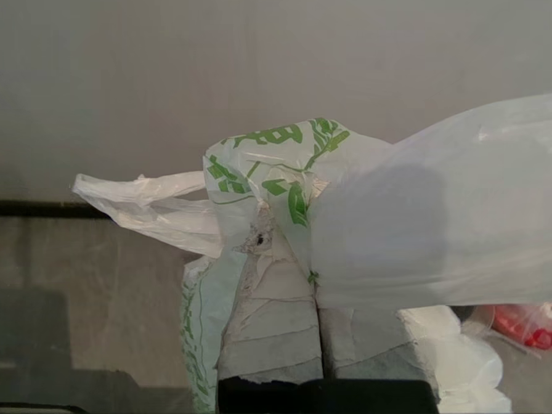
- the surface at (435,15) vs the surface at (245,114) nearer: The surface at (435,15)
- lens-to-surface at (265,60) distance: 543 millimetres
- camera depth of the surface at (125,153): 703 millimetres
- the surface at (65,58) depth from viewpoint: 543 millimetres
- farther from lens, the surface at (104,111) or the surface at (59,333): The surface at (59,333)
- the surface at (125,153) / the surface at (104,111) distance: 99 millimetres
